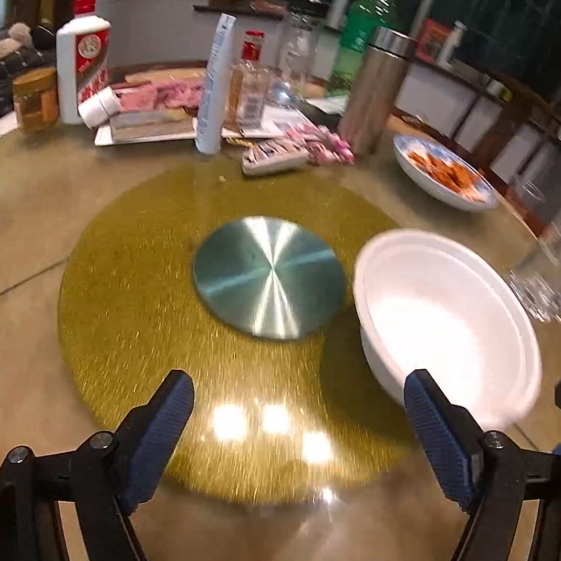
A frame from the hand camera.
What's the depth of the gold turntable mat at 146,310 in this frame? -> ~20.4 centimeters
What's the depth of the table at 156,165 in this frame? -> ~32.6 centimeters
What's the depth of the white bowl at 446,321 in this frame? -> ~24.3 centimeters
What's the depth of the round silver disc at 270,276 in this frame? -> ~24.4 centimeters
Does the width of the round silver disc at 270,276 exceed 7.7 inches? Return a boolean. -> false
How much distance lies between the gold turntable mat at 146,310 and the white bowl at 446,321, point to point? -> ~22.7 centimeters
